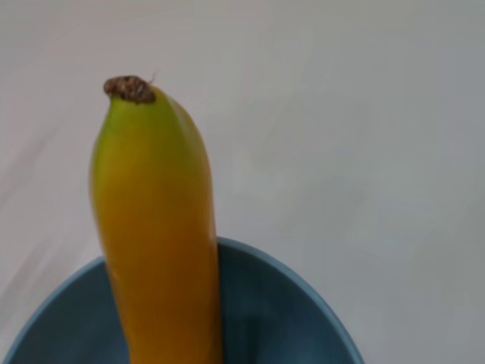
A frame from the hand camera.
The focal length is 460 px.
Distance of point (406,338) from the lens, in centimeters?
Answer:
23.7 cm.
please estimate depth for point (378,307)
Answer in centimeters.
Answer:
24.9 cm.
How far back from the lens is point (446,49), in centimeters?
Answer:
34.1 cm.
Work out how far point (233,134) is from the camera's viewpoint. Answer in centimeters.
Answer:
34.0 cm.
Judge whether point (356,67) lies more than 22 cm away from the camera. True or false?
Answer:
True.
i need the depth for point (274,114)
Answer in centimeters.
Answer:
34.3 cm.
